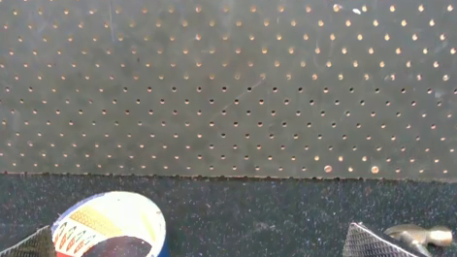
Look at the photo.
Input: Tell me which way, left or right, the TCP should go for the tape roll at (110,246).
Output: Confirmed: left.
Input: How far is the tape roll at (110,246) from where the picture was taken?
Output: 28.4 cm from the camera.
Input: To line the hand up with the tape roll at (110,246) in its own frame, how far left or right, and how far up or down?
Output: It's 8.3 cm left and 15.1 cm down.
